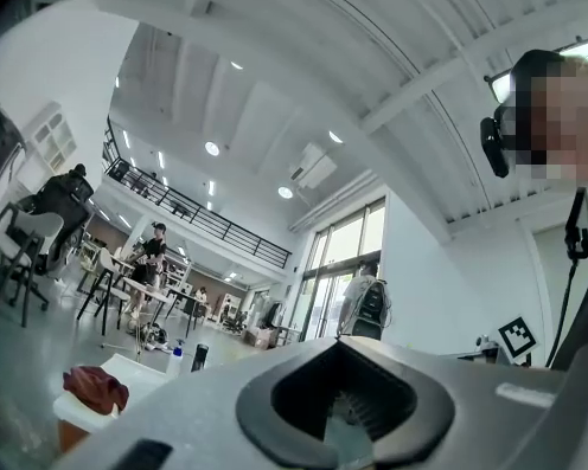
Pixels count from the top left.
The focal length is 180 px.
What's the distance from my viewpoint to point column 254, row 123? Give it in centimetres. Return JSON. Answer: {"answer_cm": 510.7}
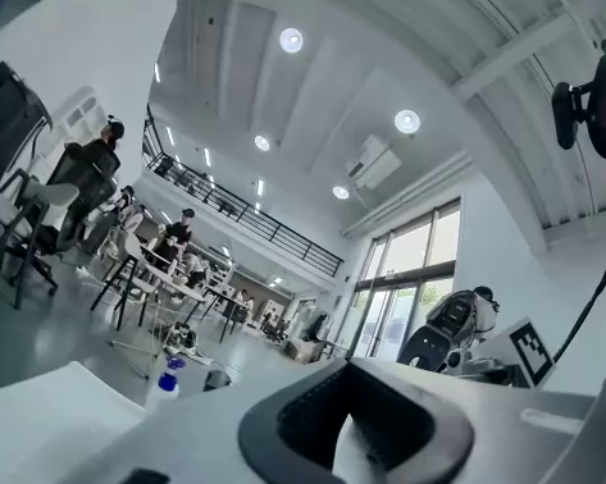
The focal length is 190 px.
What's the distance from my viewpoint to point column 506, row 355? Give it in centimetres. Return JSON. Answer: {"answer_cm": 8.6}
